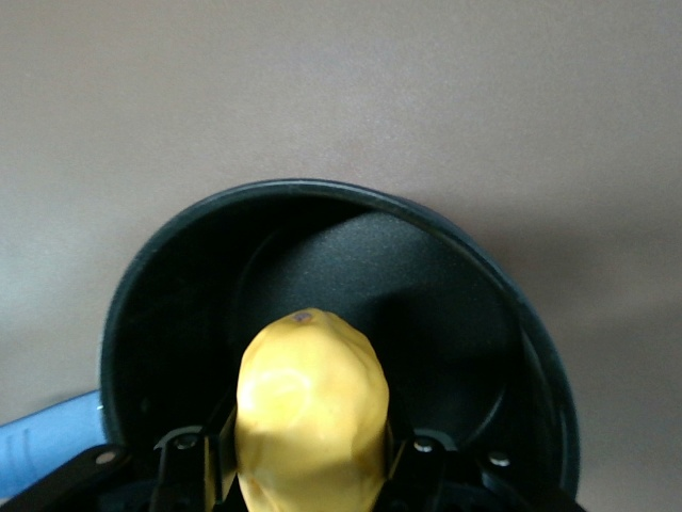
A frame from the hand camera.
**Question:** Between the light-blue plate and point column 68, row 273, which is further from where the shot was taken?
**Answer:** not in view

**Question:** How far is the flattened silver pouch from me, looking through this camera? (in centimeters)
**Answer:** not in this picture

**Question:** Locate a potato with one point.
**Answer:** column 311, row 410

